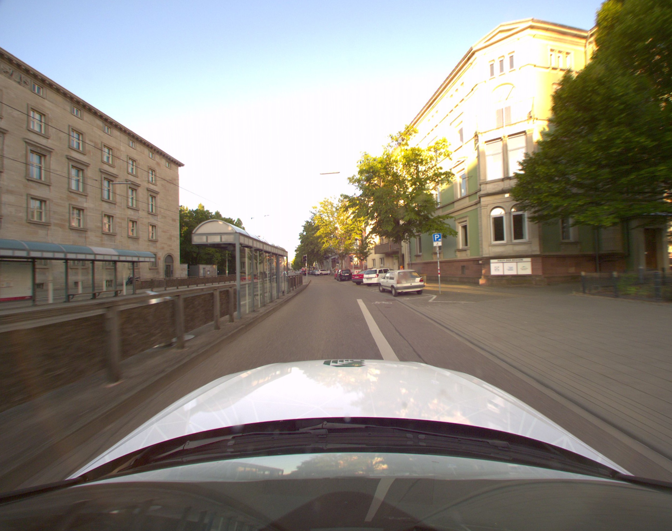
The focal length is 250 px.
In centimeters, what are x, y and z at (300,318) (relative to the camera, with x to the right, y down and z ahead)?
(-127, 171, 796)

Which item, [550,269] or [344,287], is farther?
[344,287]

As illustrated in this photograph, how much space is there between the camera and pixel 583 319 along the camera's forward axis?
20.4 ft

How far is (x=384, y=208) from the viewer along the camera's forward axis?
16.9m

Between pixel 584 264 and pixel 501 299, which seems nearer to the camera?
pixel 501 299

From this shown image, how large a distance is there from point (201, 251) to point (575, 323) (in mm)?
57213

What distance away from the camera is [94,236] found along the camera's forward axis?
93.6 feet

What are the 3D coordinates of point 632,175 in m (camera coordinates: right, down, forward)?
(9.30, -2.78, 8.02)

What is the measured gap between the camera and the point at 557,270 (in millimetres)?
15636

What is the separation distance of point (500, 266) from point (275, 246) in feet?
43.7

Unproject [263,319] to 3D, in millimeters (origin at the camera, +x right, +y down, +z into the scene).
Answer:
(-2476, 1738, 8022)

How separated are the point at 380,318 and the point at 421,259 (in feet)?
61.7

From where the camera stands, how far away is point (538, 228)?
15453mm

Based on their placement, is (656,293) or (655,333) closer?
(655,333)

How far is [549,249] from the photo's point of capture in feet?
51.4

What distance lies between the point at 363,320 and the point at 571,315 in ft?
18.3

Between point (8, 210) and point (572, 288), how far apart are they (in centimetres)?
4100

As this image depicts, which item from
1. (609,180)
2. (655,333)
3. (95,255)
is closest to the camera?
(655,333)

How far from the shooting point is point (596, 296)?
9.44 meters

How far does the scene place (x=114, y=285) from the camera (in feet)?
101

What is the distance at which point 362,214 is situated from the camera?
18.3 m

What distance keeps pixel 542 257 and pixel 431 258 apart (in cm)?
904

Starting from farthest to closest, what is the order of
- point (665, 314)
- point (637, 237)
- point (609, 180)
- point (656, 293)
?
point (637, 237), point (609, 180), point (656, 293), point (665, 314)
